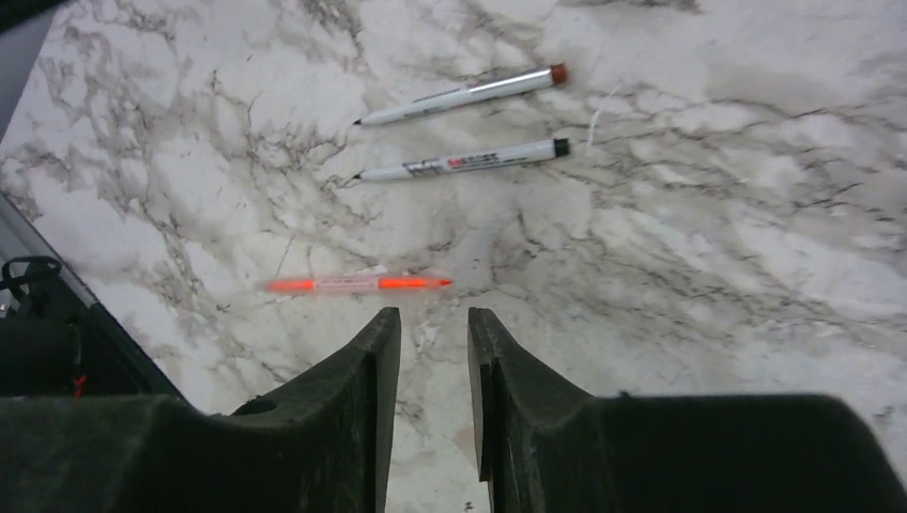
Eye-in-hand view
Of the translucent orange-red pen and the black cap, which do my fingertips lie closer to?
the black cap
